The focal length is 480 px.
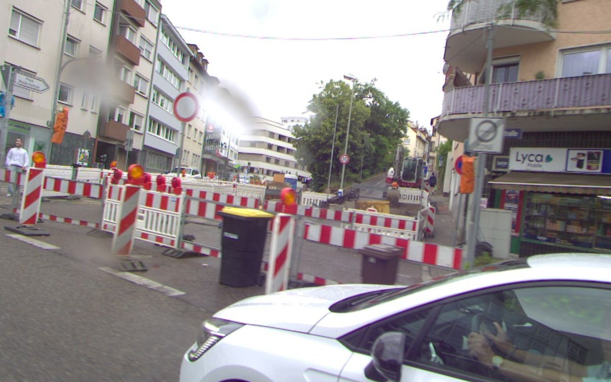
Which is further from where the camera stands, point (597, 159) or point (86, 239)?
point (597, 159)

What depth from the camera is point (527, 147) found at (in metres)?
14.5

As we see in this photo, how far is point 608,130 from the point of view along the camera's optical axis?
1267 cm

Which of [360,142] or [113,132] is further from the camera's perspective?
[360,142]

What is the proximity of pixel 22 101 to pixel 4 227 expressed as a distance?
2212cm

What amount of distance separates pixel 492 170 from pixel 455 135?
2.29m

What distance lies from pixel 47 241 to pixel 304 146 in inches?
1265

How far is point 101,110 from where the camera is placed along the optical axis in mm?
34265

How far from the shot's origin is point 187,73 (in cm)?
5185

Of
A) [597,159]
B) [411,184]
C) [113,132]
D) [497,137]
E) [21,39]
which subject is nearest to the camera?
[497,137]

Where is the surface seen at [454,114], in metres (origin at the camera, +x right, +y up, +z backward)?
(4.86, 2.41, -15.21)

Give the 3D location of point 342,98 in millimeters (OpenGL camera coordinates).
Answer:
(3238, 7553, -40335)

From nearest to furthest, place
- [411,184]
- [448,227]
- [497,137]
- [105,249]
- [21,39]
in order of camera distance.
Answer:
[497,137] → [105,249] → [448,227] → [21,39] → [411,184]

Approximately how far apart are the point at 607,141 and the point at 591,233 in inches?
99.7

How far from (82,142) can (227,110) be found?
48099 millimetres

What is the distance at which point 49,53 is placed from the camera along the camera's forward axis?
2946cm

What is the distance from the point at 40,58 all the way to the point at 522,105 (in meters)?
27.1

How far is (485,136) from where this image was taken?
7.94 metres

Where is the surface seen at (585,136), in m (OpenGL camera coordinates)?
(8.08, 1.52, -13.22)

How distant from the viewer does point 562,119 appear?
12.6 meters

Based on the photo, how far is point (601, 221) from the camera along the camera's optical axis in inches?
503

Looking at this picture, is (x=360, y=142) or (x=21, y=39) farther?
(x=360, y=142)

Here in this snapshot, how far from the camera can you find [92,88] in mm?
33330
